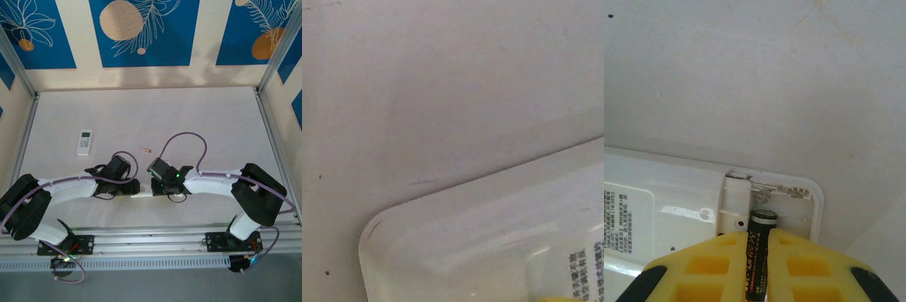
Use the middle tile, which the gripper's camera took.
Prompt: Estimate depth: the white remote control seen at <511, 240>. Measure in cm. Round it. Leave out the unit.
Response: 9

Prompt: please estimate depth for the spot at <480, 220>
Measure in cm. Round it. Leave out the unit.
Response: 9

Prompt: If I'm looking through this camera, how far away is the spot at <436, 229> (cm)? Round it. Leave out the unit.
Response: 9

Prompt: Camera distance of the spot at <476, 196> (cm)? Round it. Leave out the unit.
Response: 9

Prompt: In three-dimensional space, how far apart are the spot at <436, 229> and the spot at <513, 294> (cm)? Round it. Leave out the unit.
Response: 2

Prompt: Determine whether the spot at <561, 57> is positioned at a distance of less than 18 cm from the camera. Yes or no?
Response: Yes.

